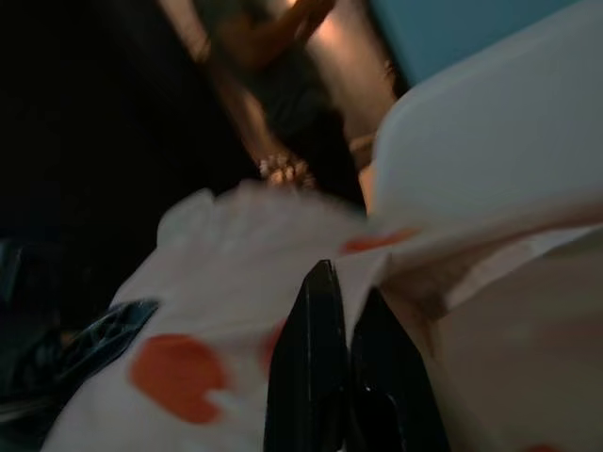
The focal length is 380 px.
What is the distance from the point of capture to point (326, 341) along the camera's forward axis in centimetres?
7.4

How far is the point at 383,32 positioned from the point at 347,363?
45.5 centimetres

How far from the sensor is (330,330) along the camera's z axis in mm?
76

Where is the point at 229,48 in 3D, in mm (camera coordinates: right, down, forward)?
(-181, -425, 942)

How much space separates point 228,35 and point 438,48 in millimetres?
670

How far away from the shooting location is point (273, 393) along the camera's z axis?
69 millimetres

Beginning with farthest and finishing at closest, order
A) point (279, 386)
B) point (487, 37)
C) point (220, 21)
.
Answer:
point (220, 21) > point (487, 37) > point (279, 386)

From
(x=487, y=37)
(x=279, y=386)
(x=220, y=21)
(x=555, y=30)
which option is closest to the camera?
(x=279, y=386)

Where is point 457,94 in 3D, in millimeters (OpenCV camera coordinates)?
(144, -120, 363)

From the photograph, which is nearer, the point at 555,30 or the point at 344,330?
the point at 344,330

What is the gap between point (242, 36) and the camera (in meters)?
0.931

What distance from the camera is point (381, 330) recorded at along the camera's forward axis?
0.077 meters

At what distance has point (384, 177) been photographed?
407mm

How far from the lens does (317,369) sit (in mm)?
70

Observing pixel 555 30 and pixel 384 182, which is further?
pixel 384 182

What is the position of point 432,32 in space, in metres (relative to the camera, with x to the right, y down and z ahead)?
(0.136, -0.200, 0.406)

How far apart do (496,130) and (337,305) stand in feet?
1.052

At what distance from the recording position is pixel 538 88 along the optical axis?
0.314 meters

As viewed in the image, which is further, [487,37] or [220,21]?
[220,21]

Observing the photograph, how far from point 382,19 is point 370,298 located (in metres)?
0.437

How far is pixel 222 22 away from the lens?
925 millimetres
